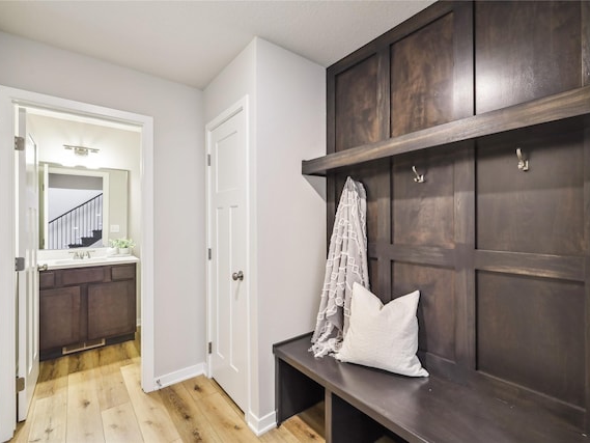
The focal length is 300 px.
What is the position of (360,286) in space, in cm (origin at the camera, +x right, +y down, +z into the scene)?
(39, 38, 176)

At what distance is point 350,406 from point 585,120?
1635 millimetres

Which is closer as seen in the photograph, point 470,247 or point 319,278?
point 470,247

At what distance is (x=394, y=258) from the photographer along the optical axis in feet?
5.81

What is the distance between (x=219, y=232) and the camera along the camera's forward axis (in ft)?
7.66

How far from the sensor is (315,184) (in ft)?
6.92

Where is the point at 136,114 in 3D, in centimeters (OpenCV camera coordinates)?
(-117, -79, 224)

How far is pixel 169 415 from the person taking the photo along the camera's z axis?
1.98 meters

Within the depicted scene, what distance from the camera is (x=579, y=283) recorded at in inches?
44.2

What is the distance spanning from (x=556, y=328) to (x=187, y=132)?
8.55 ft

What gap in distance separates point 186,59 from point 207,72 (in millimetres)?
194

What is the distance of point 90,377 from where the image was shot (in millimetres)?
2487

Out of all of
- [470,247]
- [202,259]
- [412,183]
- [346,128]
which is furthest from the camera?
[202,259]

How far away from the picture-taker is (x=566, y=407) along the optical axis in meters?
1.15

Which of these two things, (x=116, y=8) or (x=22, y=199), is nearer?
(x=116, y=8)

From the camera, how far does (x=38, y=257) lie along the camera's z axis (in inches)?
126

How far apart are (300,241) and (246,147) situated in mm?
698

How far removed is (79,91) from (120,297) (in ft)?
6.63

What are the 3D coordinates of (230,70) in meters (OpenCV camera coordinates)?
(-0.45, -1.06, 2.12)

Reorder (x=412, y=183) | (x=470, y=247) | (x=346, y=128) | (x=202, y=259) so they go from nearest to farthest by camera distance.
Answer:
(x=470, y=247) < (x=412, y=183) < (x=346, y=128) < (x=202, y=259)

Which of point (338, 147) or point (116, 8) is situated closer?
point (116, 8)

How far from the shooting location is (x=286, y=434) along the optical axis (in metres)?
1.80

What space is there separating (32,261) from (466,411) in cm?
285
